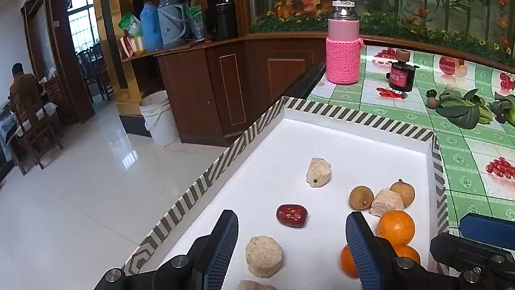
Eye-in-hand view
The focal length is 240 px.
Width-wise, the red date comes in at 28 mm.
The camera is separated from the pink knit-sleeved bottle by 452 mm.
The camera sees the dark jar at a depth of 453 mm.
